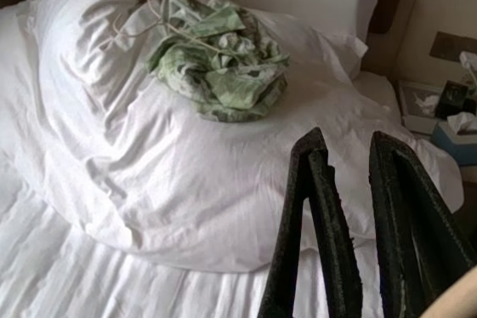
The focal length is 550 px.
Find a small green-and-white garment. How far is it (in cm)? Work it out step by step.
Position in the image: (218, 63)
Endpoints: (161, 9), (275, 105)
Size in pixels = sqrt((275 - 161)^2 + (105 - 9)^2) = 149 px
Actual size: about 28.7 cm
Distance = focal length * actual size / size in pixels = 550 * 28.7 / 149 = 105.9 cm
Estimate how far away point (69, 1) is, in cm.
105.7
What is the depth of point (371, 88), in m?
1.75
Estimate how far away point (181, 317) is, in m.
0.98
